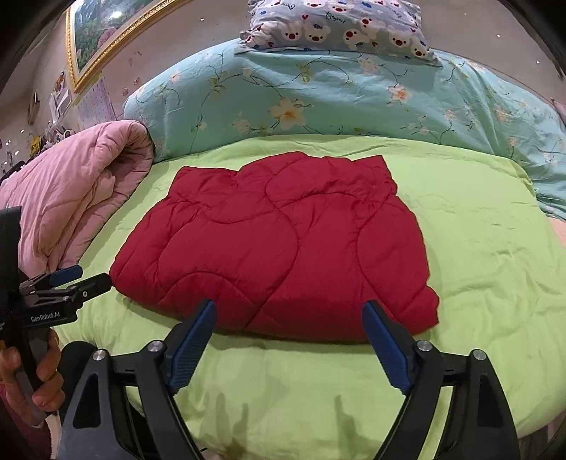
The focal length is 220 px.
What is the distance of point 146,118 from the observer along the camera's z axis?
1.927 feet

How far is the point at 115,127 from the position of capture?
0.515m

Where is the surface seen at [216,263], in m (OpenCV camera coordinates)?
(-0.078, 0.023, 0.236)

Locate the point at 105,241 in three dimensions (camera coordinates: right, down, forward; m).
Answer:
(-0.525, -0.002, 0.477)

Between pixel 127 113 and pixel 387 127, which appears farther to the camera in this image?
pixel 127 113

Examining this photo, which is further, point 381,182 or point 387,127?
point 387,127

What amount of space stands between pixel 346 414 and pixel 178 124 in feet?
2.725

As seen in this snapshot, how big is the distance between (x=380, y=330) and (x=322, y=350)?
14.8cm

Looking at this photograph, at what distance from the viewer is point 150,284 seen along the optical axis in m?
0.255

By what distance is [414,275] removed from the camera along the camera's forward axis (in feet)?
0.647

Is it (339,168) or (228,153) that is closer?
(339,168)

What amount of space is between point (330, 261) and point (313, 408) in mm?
154

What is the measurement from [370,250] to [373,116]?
46.0 centimetres

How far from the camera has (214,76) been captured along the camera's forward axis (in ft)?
1.561

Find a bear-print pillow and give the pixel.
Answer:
(336, 25)

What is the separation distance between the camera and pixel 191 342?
8.4 centimetres

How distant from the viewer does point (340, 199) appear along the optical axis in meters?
0.280

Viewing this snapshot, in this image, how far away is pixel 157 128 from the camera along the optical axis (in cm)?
61.3
